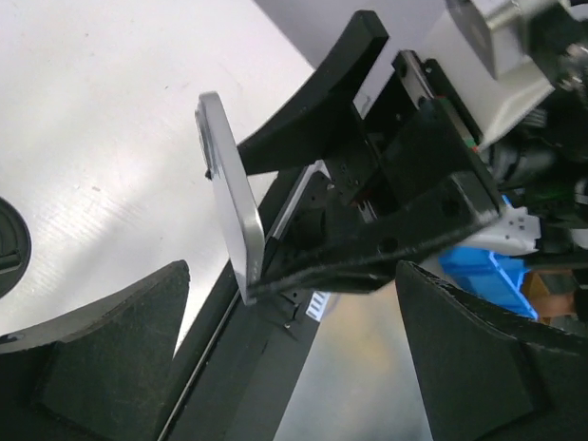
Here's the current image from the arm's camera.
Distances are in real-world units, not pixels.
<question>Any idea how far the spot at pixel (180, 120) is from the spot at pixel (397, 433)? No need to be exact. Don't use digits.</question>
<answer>Fifty-nine centimetres</answer>
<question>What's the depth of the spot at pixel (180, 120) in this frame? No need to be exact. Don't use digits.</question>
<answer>Forty-six centimetres</answer>
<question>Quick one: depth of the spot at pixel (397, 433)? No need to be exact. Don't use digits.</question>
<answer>Sixty centimetres</answer>
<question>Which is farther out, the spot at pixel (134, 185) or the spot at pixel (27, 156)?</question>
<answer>The spot at pixel (134, 185)</answer>
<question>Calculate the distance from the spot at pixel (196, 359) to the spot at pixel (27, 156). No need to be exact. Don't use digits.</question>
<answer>Twenty-seven centimetres</answer>
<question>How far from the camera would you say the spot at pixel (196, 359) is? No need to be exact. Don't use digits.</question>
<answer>Forty-three centimetres</answer>
